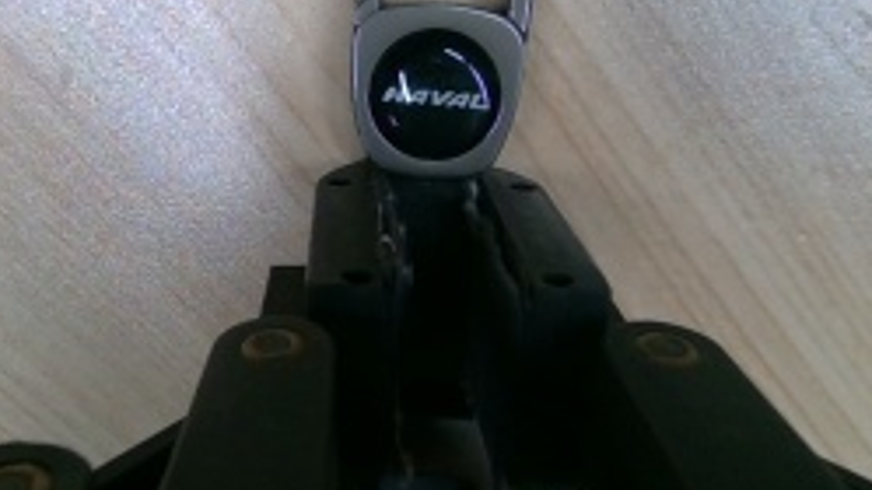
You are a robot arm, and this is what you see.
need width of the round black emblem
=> approximately 14 mm
